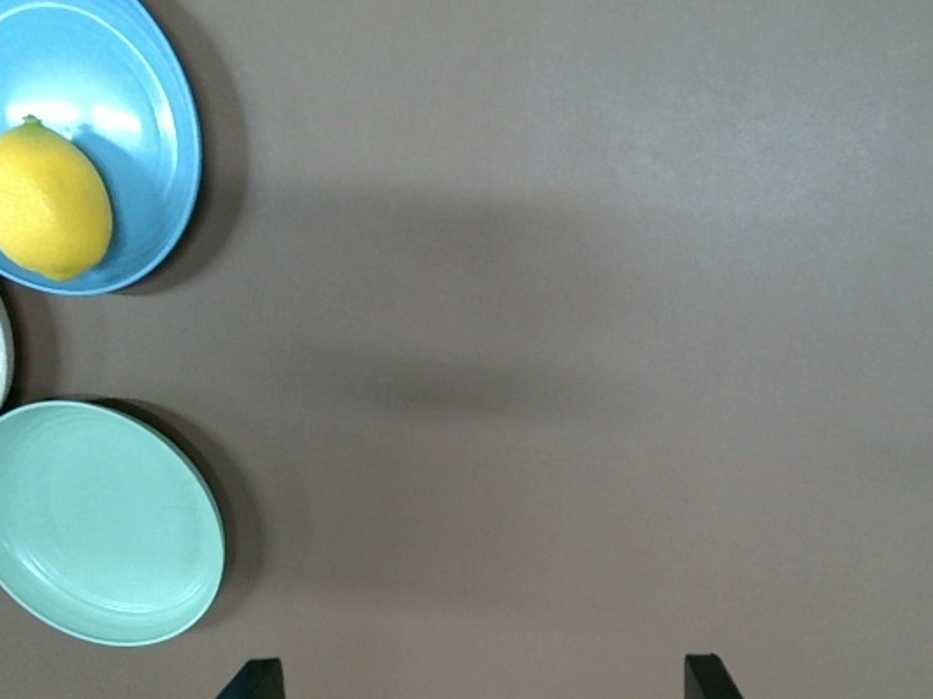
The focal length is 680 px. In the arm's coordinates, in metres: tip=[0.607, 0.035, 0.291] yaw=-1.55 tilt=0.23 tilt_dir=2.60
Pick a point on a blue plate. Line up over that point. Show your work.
Blue plate: at (143, 81)
Spot straight below the gripper: (566, 369)
Offset right in the image ~ -0.256 m
Offset up in the image ~ 0.177 m
Image right, in the arm's axes = (cos(yaw), sin(yaw)) = (cos(-1.55), sin(-1.55)) = (0.021, -1.000)
Image up, in the arm's axes = (-sin(yaw), cos(yaw)) = (1.000, 0.021)
Move = offset right * image right + offset up * image up = -0.256 * (0.021, -1.000) + 0.177 * (1.000, 0.021) = (0.172, 0.260) m
Target = tip + move = (0.607, 0.035) + (0.172, 0.260) = (0.779, 0.295) m
Distance to move = sqrt(0.172**2 + 0.260**2) = 0.312 m
Already lined up (within 0.02 m)? 0.312 >= 0.02, so no
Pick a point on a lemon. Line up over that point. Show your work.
Lemon: at (43, 201)
Spot straight below the gripper: (566, 369)
Offset right in the image ~ -0.294 m
Offset up in the image ~ 0.109 m
Image right, in the arm's axes = (cos(yaw), sin(yaw)) = (cos(-1.55), sin(-1.55)) = (0.021, -1.000)
Image up, in the arm's axes = (-sin(yaw), cos(yaw)) = (1.000, 0.021)
Move = offset right * image right + offset up * image up = -0.294 * (0.021, -1.000) + 0.109 * (1.000, 0.021) = (0.103, 0.296) m
Target = tip + move = (0.607, 0.035) + (0.103, 0.296) = (0.710, 0.331) m
Distance to move = sqrt(0.103**2 + 0.296**2) = 0.313 m
Already lined up (within 0.02 m)? 0.313 >= 0.02, so no
